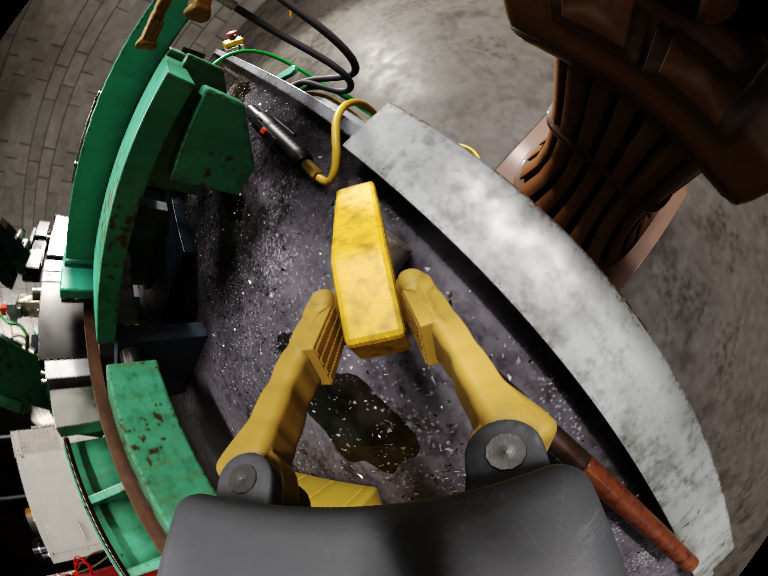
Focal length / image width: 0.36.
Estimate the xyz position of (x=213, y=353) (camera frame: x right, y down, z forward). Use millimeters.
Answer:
(-363, 140, 498)

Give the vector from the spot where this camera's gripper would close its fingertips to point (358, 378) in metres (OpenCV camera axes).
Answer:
(-0.026, 0.104, 0.194)

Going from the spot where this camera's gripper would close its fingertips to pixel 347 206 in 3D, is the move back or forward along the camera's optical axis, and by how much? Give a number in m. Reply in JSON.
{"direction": "forward", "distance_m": 0.028}

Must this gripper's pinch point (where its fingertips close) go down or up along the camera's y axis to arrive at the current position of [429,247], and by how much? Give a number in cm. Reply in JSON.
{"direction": "up", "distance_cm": 5.3}

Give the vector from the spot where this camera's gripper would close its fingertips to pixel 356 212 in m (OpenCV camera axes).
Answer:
(-0.010, -0.052, 0.019)

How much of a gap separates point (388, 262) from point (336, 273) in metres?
0.03

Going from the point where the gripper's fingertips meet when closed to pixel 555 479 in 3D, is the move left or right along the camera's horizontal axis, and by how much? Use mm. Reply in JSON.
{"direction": "right", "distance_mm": 33}

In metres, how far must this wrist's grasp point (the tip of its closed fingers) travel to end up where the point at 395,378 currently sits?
0.20

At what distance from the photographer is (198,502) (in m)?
0.04

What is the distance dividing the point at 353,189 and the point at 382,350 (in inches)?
4.39

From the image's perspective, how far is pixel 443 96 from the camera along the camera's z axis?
33.78 inches

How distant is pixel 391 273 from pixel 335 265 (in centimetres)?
2.6

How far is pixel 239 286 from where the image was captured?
1.477ft

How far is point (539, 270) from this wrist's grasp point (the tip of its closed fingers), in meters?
0.16

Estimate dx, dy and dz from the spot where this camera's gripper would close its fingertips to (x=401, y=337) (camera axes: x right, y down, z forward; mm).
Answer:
(14, 13, -16)

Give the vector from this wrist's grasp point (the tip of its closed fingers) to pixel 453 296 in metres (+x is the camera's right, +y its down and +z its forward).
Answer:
(0.078, 0.000, 0.145)

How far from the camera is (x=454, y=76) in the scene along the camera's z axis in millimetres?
835

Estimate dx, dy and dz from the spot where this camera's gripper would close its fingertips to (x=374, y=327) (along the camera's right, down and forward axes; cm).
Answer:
(0.2, 0.8, -1.7)

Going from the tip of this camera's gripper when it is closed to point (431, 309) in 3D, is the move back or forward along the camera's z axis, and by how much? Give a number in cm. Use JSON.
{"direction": "back", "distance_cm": 3.3}

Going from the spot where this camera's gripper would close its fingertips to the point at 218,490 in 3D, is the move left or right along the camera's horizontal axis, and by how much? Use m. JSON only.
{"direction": "left", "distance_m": 0.037}
